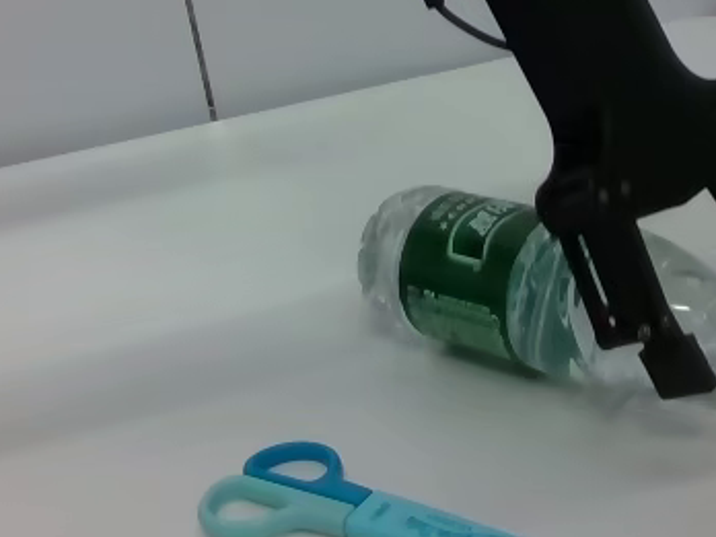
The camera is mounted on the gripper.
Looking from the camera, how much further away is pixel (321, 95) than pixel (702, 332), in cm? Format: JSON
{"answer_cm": 47.4}

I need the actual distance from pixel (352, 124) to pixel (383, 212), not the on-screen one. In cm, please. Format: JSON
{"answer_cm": 29.8}

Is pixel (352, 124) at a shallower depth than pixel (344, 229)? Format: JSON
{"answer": false}

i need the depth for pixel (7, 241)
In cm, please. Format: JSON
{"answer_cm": 69.1}

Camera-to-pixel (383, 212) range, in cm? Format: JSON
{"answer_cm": 50.1}

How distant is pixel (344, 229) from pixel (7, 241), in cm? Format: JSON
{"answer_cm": 19.2}

